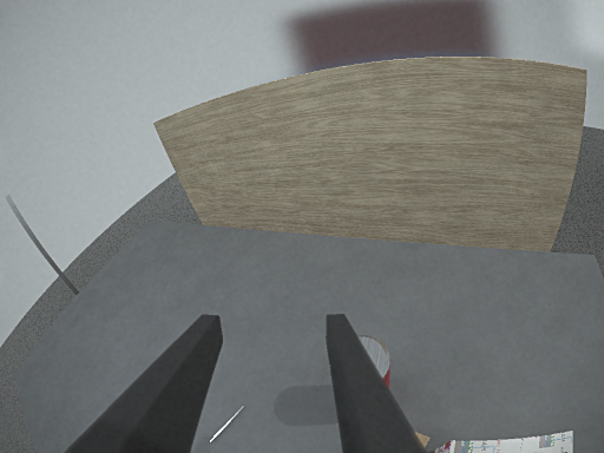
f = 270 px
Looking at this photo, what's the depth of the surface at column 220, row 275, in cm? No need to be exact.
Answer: 55
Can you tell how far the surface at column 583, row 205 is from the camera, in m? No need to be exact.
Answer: 1.43
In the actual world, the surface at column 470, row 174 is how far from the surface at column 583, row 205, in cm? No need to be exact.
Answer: 223
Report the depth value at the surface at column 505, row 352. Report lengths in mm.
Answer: 264
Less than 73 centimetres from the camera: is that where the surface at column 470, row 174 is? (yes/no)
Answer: yes
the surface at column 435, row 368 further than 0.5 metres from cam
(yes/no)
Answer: no
